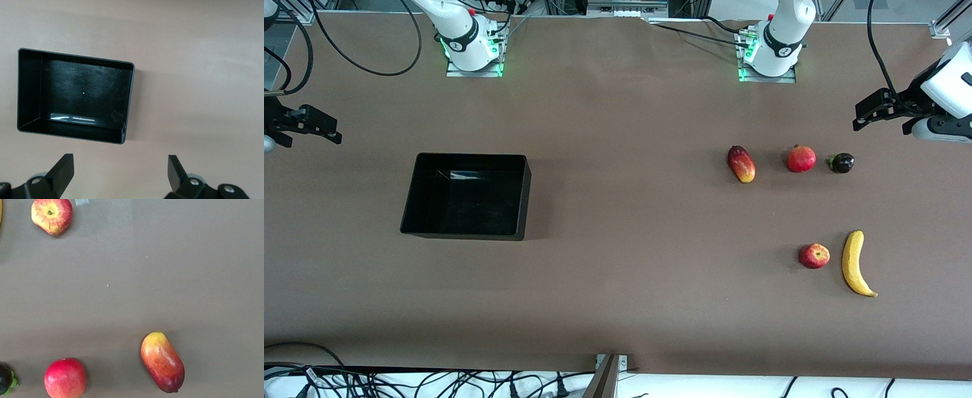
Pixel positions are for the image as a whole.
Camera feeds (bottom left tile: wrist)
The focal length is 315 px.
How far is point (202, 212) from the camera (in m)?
0.575
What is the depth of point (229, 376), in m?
0.632
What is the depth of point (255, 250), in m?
0.589
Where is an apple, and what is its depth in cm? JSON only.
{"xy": [52, 213], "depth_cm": 51.5}
